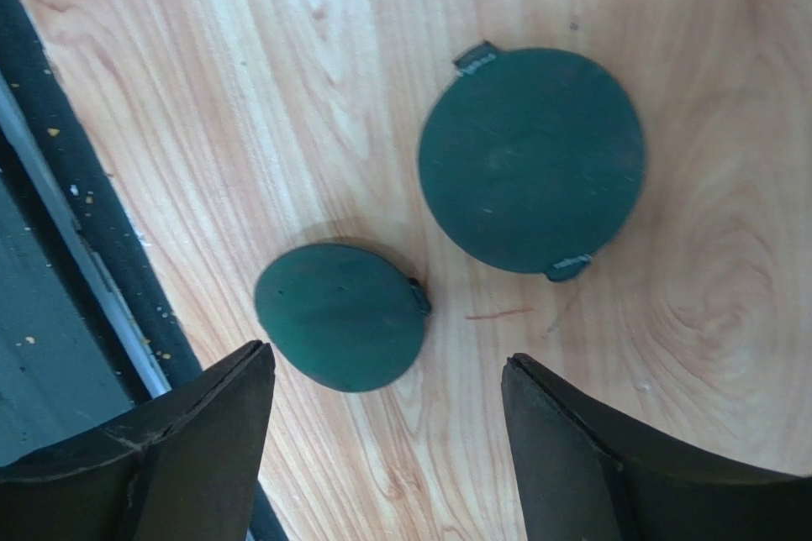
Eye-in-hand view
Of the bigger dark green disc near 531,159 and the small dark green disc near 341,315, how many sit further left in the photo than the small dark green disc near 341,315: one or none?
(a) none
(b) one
(a)
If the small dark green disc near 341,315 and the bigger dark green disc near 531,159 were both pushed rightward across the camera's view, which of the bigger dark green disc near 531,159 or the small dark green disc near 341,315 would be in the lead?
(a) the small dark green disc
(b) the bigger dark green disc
(b)
